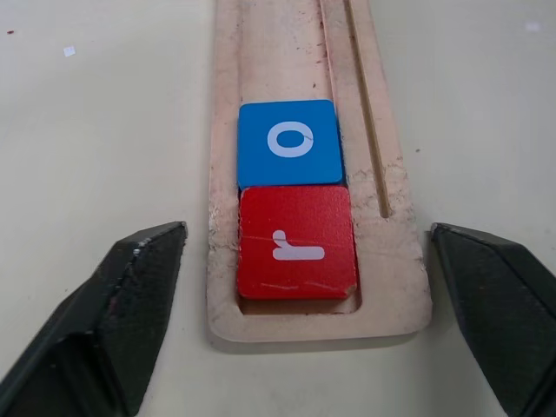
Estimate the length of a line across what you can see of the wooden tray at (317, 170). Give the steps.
True size ~ 5.9 cm
Edges: (210, 170), (405, 170)
Size in the image = 405 - 210 = 195 px
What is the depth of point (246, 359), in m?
0.086
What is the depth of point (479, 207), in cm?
10.0
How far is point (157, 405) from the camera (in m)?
0.082
